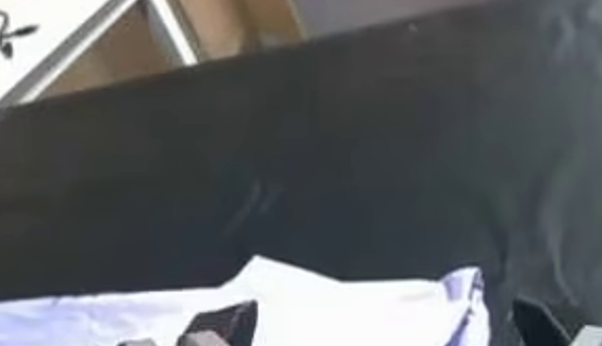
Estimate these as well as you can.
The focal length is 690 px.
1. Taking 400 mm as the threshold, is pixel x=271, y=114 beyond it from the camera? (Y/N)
Y
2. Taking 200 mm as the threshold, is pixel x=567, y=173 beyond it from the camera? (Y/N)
Y
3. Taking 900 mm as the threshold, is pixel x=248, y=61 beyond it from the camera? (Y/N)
N
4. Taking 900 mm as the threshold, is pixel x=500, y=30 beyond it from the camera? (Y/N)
N
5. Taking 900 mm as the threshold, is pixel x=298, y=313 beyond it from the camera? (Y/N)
N
